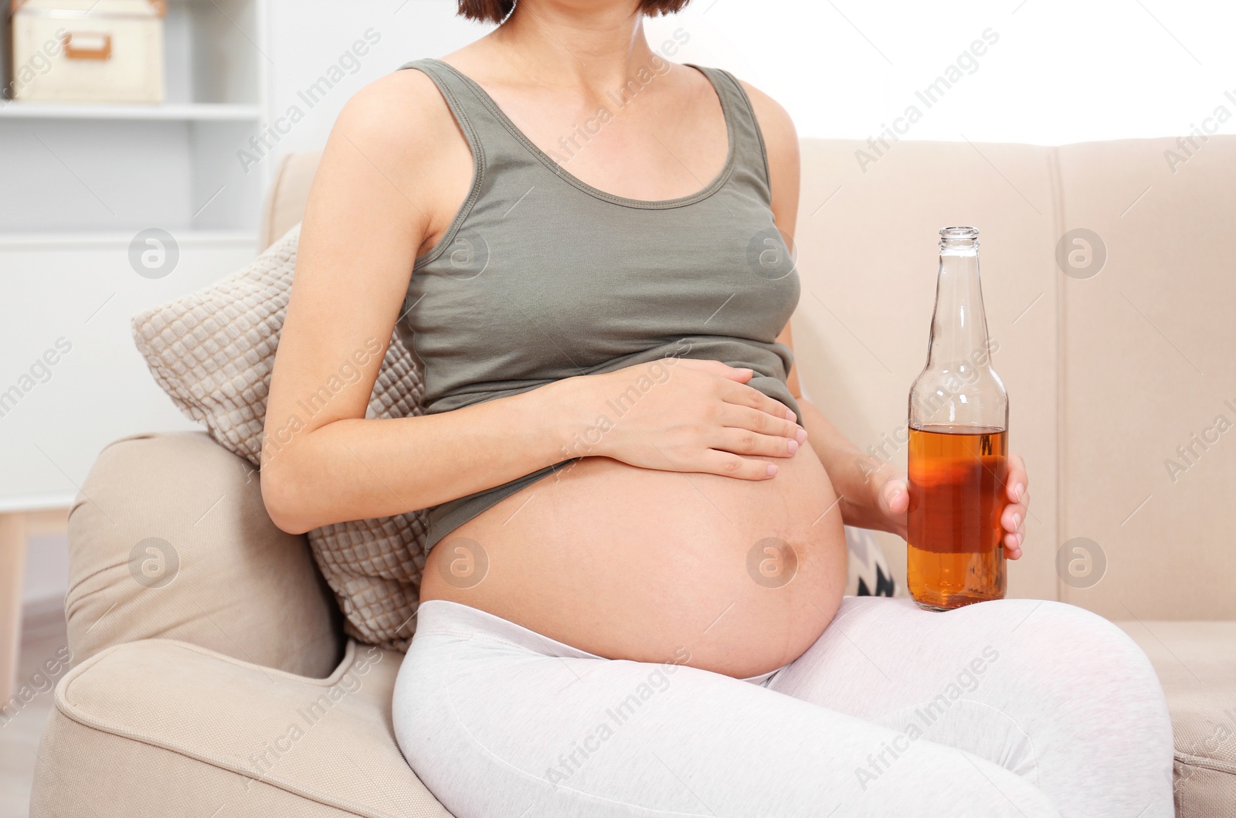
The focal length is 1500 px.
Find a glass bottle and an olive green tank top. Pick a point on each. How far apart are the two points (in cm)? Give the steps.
Glass bottle: at (958, 442), depth ≈ 94.2 cm
Olive green tank top: at (592, 271), depth ≈ 99.8 cm
Difference across the image ≈ 25.7 cm
Depth difference = 99.8 − 94.2 = 5.6 cm
Distance = √(difference across the image² + depth difference²) = √(25.7² + 5.6²) = 26.3 cm
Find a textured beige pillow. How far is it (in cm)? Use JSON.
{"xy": [232, 414], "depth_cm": 111.8}
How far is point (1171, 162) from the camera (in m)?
1.423
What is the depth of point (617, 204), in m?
1.028
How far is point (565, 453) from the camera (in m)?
0.968
